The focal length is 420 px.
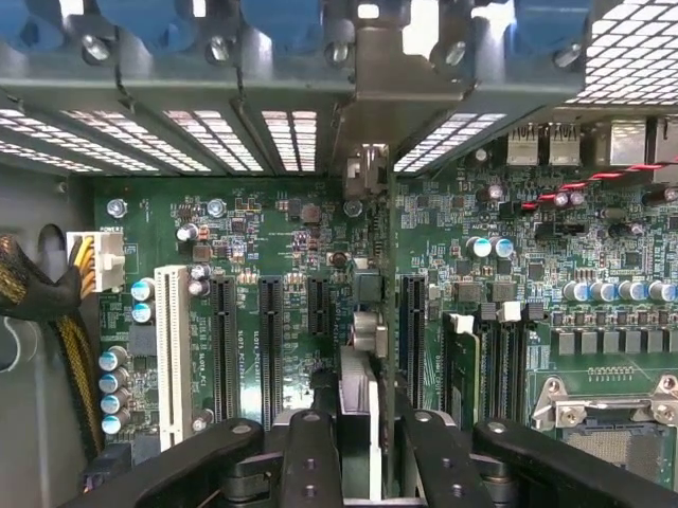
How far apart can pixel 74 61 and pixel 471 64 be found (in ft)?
0.226

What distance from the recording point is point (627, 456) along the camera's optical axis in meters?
0.195

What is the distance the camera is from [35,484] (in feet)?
0.492

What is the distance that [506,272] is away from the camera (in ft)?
0.614

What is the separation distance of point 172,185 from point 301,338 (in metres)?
0.087

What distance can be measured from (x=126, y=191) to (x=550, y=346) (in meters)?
0.202

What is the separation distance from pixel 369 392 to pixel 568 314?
121mm

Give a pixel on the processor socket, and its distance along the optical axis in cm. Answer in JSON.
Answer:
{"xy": [614, 407], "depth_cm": 18.6}

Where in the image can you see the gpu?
(366, 316)

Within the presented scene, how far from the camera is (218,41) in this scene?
0.228 ft

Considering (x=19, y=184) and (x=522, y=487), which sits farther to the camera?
(x=19, y=184)

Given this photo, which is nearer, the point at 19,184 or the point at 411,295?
the point at 19,184

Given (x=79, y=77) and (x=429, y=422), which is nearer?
(x=79, y=77)

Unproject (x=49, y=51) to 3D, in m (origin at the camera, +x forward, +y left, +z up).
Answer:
(0.069, 0.048, 0.035)

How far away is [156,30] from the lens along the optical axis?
0.207 feet

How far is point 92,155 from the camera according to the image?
0.131m

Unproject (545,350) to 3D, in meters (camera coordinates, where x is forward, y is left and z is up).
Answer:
(0.191, -0.096, -0.042)

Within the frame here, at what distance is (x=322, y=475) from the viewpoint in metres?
0.079

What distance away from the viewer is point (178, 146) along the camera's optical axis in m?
0.119
